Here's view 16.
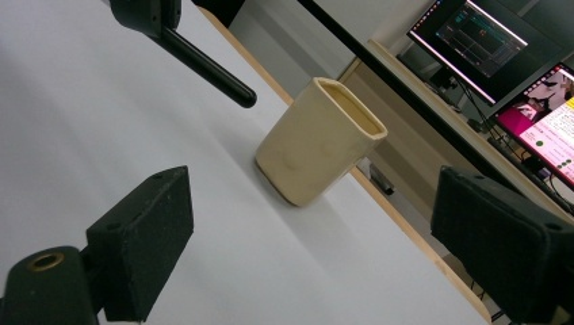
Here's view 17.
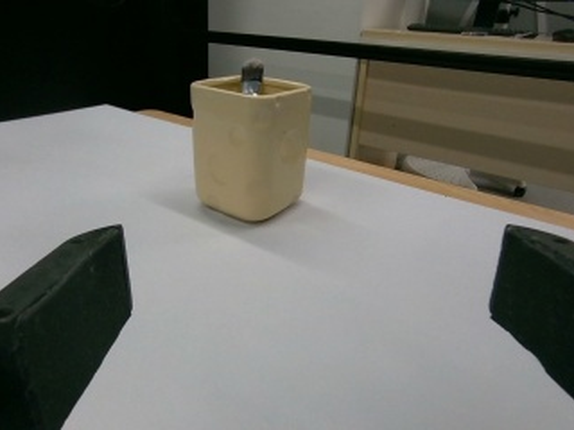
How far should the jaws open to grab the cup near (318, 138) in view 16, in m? 0.081 metres.
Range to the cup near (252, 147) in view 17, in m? 0.297 metres.
